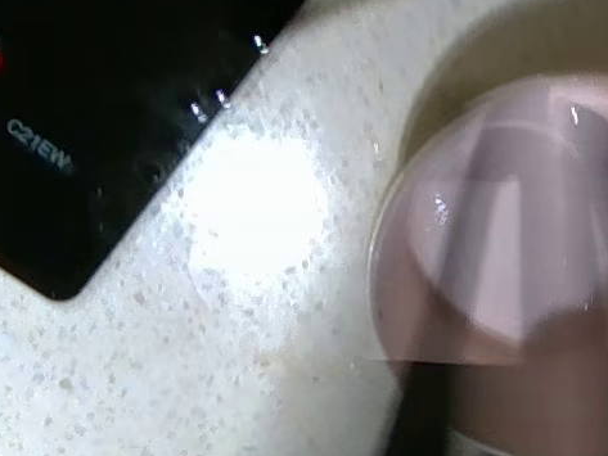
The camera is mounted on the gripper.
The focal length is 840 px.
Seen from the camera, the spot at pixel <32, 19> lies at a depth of 28 cm.
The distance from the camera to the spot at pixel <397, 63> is 27 cm.
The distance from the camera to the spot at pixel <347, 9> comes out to 27 cm.
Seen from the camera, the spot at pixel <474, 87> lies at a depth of 27 cm.
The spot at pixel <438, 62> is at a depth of 27 cm.
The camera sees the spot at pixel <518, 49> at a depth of 27 cm.
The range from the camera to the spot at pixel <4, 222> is 30 cm.
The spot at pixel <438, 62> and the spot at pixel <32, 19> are 13 cm apart.
